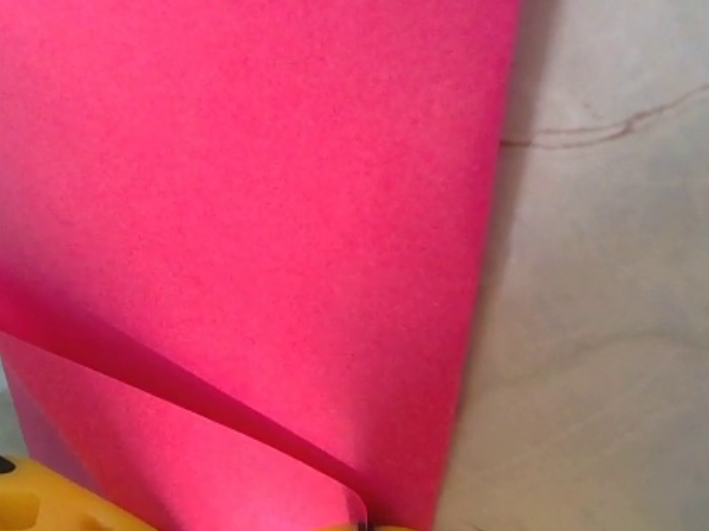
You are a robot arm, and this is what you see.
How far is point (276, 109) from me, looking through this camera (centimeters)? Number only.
6.9
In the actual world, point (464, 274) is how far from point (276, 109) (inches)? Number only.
1.0
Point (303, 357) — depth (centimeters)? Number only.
8.2
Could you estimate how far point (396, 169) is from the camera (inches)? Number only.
2.5
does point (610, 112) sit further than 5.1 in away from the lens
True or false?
False
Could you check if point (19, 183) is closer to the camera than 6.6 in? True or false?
True
